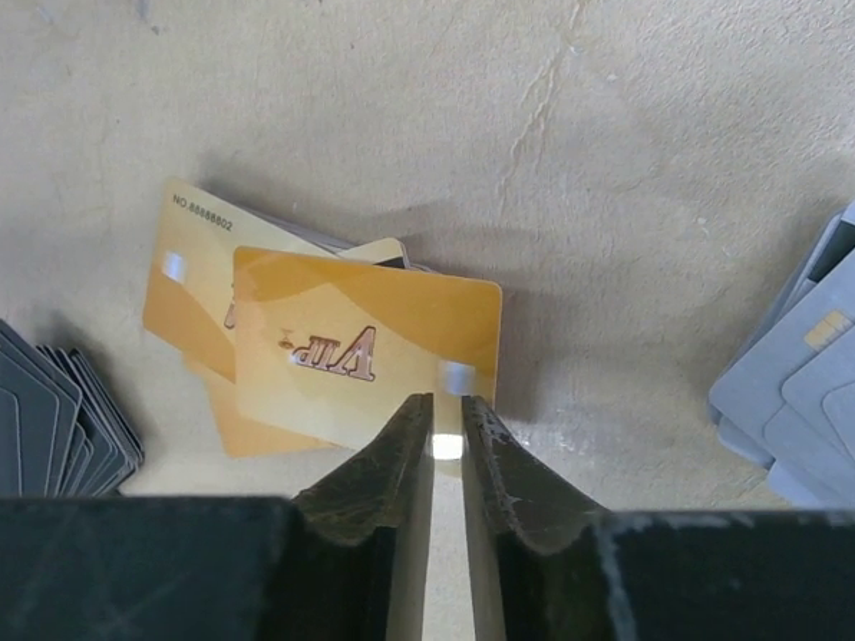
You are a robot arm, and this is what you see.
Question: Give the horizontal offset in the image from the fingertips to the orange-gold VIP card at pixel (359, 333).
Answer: 2.3 centimeters to the left

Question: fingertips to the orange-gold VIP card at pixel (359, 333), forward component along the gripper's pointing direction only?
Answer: 2.8 centimeters

